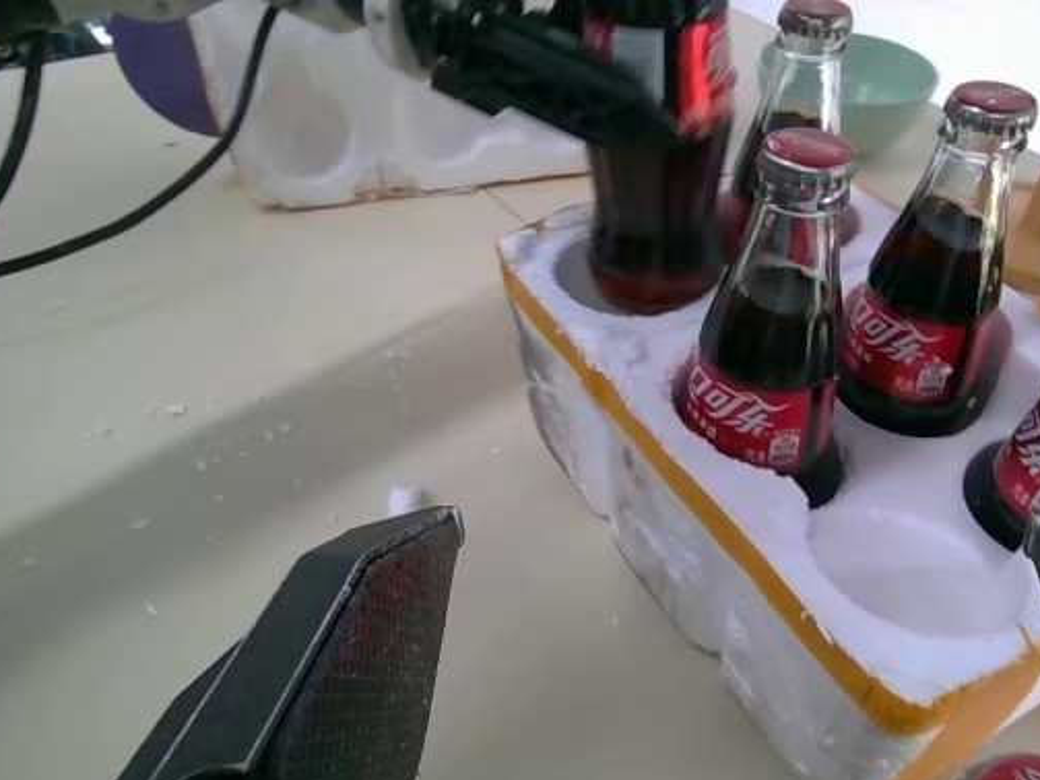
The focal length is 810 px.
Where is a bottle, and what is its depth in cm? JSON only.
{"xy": [927, 341], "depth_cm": 27.9}
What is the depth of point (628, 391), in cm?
27.8
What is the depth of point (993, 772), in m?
0.118
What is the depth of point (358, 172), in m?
0.521
